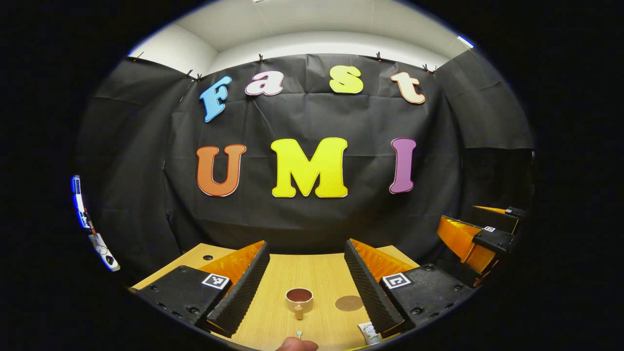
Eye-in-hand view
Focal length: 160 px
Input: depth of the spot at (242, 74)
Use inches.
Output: 27.0 in
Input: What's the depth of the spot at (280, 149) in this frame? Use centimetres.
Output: 67.4 cm
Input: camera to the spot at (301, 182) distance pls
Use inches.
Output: 26.5 in
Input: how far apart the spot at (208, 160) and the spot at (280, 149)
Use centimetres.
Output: 38.0 cm
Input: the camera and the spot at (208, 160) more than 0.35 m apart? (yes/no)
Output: yes
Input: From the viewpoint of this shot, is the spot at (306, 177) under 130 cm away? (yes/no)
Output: yes
